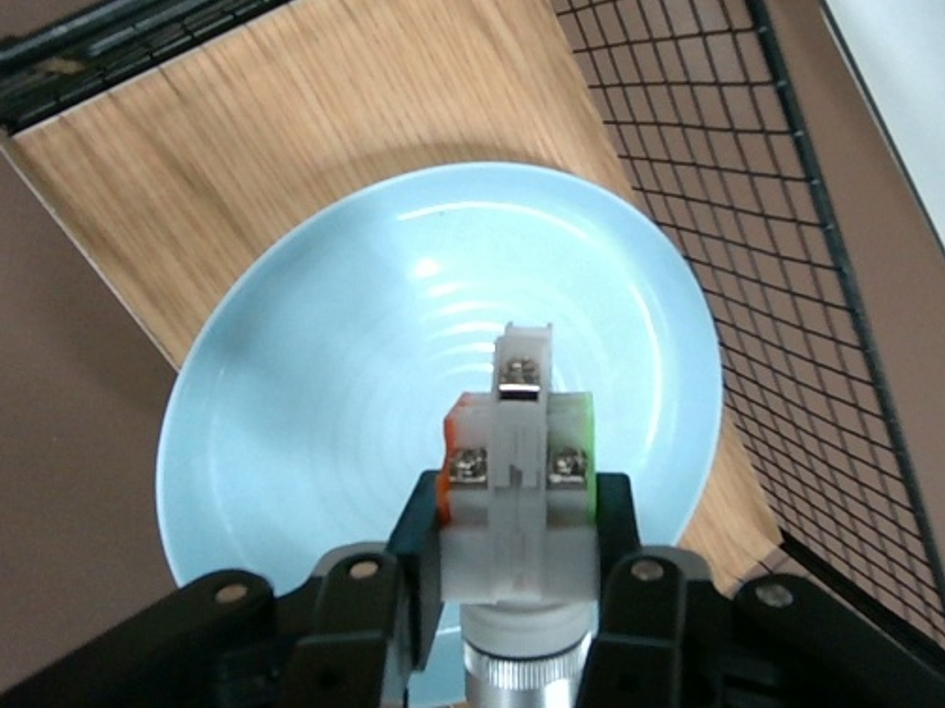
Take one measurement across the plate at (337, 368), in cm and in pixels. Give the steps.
True size ≈ 17.1 cm
Opposite edges: (170, 402), (714, 335)
Size in pixels = √((714 - 170)² + (402 - 335)²) = 548 px
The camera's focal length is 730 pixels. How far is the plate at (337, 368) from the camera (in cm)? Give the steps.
Distance = focal length × true size / size in pixels = 730 × 17.1 / 548 = 22.8 cm
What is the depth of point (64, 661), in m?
0.10
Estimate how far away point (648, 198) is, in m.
0.26
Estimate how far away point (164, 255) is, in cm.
20.1
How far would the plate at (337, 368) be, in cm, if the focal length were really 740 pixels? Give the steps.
Distance = focal length × true size / size in pixels = 740 × 17.1 / 548 = 23.1 cm
